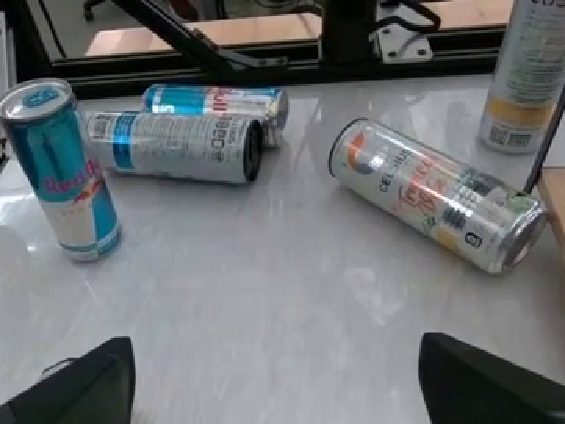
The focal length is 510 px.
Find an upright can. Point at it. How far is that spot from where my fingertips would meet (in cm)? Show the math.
Where the fingertips would meet: at (277, 364), depth ≈ 10.9 cm
Upright can: at (60, 169), depth ≈ 35.2 cm
Ahead = object depth - fingertip depth = 35.2 - 10.9 = 24.3 cm
Right of the fingertips ≈ -12.7 cm
Down from the fingertips ≈ -9.4 cm
Distance = √(ahead² + right² + down²) = √(24.3² + (-12.7)² + (-9.4)²) = 29.0 cm
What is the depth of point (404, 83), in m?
0.537
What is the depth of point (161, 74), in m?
0.589
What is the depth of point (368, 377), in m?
0.320
